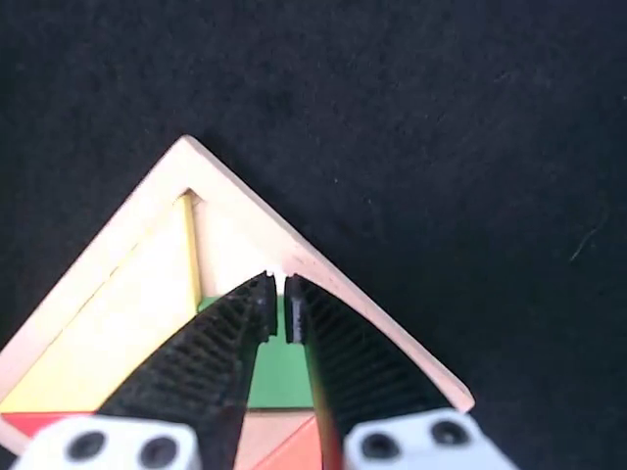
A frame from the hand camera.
point (232, 168) observed depth: 13 centimeters.
more distant of point (412, 390) / point (170, 170): Point (170, 170).
distance camera to point (136, 17): 12 centimeters.
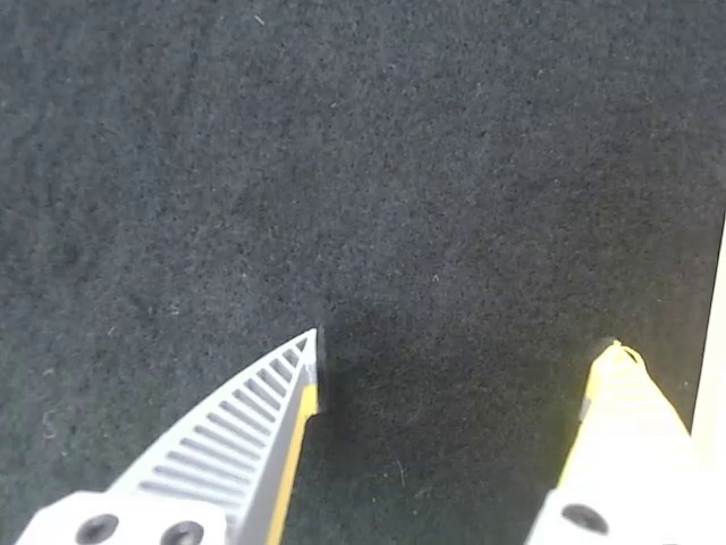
point (312, 336) observed depth: 12 centimeters.
more distant of point (38, 485) / point (677, 223): Point (677, 223).
distance camera to point (112, 229): 14 centimeters.
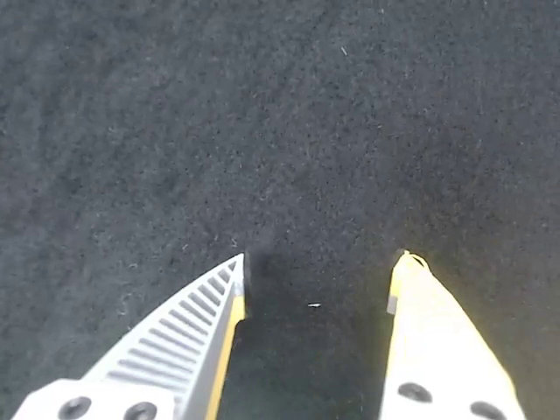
point (332, 113) observed depth: 15 centimeters.
more distant of point (430, 361) / point (462, 225): Point (462, 225).
distance camera to point (48, 330): 13 centimeters.
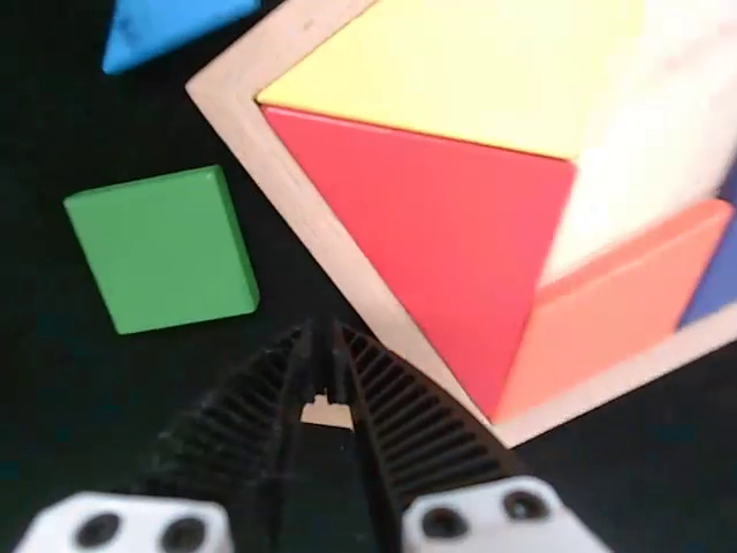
point (553, 304) observed depth: 12 centimeters.
distance camera to point (257, 59): 10 centimeters.
